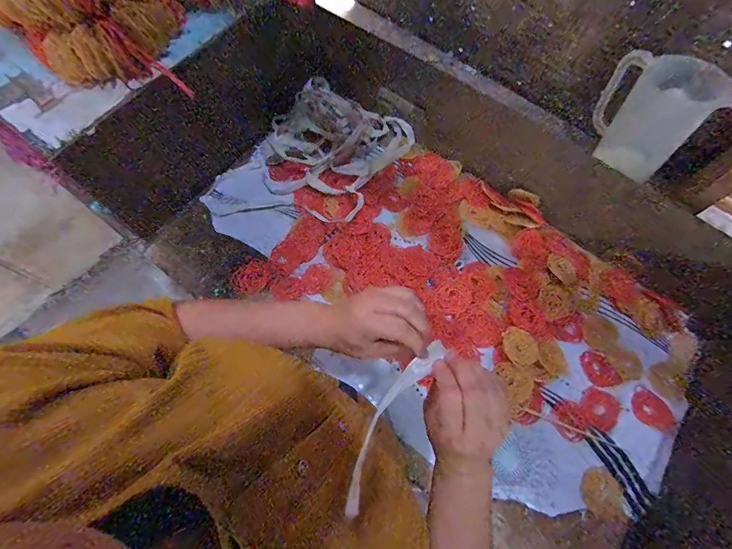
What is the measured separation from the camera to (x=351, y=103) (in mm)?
826

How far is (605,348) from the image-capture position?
645 mm

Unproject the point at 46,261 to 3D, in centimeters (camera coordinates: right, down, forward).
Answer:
(-107.4, -4.2, 121.5)

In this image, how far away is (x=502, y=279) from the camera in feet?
2.19

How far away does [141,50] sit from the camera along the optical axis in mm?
503

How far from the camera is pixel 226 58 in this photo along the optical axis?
24.48 inches

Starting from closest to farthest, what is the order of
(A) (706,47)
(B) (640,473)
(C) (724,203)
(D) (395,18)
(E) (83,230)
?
(A) (706,47), (B) (640,473), (C) (724,203), (D) (395,18), (E) (83,230)

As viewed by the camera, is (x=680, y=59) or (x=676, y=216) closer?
(x=680, y=59)

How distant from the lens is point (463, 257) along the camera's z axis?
27.23 inches

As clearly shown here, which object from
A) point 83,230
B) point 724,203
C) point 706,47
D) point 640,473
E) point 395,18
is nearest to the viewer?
point 706,47

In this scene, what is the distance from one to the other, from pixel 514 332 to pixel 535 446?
0.18 metres

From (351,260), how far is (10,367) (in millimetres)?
500

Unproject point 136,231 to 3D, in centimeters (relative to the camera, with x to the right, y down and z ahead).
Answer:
(-42.7, -7.9, 67.3)

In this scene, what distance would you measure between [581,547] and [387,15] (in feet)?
3.35

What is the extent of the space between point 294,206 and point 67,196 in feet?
3.05

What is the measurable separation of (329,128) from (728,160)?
661 mm

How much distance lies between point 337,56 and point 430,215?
0.39 metres

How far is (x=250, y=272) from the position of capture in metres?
0.68

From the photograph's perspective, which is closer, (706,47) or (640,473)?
(706,47)

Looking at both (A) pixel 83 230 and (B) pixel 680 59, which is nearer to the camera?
(B) pixel 680 59

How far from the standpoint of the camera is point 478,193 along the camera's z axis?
28.55 inches

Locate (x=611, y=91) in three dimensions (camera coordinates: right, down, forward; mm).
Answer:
(407, -303, 597)

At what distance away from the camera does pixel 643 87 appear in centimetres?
57.7
